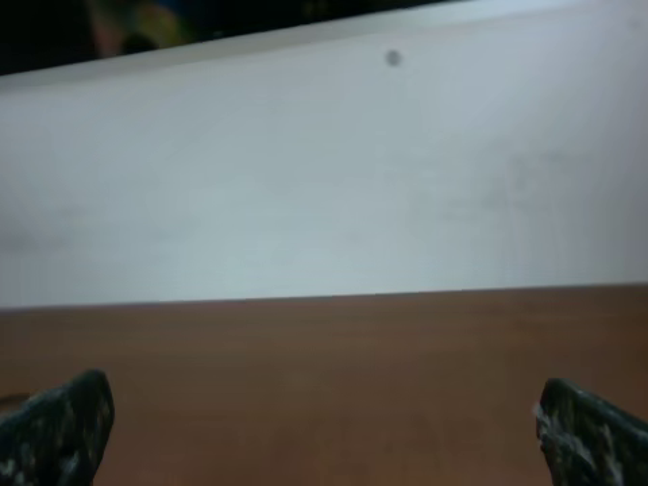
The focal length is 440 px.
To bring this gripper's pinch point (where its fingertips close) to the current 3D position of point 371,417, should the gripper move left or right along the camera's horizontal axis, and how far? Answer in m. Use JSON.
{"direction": "right", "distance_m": 0.047}

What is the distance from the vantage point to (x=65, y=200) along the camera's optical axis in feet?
2.33

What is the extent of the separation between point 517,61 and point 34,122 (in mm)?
702

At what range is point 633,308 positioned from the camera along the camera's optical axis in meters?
0.55

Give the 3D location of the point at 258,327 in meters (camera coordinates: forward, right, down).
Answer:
(0.637, -0.095, 0.122)

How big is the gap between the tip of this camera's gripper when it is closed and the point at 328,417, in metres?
0.38

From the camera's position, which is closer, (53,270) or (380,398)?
(380,398)

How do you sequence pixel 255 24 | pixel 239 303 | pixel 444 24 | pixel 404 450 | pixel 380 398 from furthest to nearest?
pixel 239 303
pixel 255 24
pixel 444 24
pixel 380 398
pixel 404 450

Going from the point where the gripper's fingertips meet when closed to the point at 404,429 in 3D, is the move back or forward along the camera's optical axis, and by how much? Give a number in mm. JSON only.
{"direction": "forward", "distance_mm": 323}

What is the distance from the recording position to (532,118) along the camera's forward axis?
1.819ft

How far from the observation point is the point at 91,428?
8.7cm

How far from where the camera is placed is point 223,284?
0.71 metres

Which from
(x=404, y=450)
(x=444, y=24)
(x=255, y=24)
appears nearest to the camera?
(x=404, y=450)

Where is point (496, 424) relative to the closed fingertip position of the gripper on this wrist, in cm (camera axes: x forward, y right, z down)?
(31.3, 16.1, 13.6)

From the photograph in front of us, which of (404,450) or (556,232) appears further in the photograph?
(556,232)

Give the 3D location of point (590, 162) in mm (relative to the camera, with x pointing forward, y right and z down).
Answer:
(560, 345, -104)

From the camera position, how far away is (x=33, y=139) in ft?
2.25

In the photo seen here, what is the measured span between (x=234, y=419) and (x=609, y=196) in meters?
0.54

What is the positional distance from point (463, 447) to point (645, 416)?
0.561 feet

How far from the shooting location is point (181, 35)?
61.3 centimetres

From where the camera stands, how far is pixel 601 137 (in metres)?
0.55

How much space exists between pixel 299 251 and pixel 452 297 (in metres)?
0.24

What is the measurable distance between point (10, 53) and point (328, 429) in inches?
28.36

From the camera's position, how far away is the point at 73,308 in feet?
2.56

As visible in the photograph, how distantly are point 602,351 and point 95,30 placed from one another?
2.590ft

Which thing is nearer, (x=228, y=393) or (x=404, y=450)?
(x=404, y=450)

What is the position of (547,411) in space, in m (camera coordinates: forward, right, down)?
(0.091, 0.047, 0.035)
